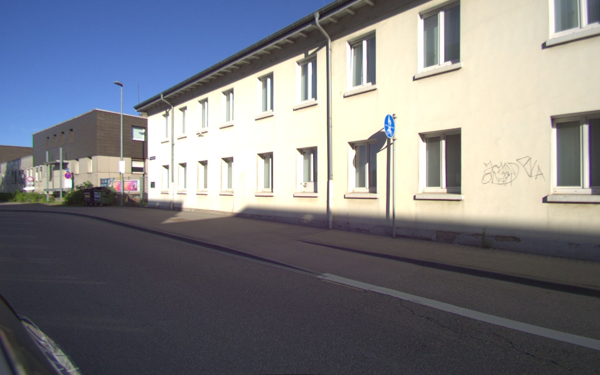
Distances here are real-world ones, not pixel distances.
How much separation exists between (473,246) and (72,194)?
2960cm

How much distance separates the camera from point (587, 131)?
19.5ft

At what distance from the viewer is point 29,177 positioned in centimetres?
3815

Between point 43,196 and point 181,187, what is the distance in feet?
87.5

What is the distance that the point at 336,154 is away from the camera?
9749 millimetres

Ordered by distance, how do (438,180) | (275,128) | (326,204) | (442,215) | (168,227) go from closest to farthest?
1. (442,215)
2. (438,180)
3. (326,204)
4. (168,227)
5. (275,128)

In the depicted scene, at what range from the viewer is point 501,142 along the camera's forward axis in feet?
22.0

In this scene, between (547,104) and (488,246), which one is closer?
(547,104)

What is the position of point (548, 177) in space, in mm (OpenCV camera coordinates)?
(5012, -161, 6177)

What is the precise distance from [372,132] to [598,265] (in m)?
5.42

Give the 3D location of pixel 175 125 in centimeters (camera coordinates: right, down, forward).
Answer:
(-680, -338, 1771)

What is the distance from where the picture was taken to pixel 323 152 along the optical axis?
10137 mm

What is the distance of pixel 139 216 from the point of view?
51.0 ft

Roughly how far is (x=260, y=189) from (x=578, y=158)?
31.5 ft

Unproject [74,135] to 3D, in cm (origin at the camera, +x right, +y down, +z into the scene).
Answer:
(-1995, -448, 2821)

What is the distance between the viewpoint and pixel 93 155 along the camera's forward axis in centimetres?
2558

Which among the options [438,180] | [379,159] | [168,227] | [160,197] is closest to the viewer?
[438,180]

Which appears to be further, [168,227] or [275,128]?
[275,128]

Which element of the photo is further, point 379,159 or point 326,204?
point 326,204

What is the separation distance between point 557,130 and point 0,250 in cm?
1318

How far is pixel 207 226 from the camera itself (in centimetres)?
1122

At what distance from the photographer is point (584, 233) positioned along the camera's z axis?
19.0 feet

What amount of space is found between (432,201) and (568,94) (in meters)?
3.28
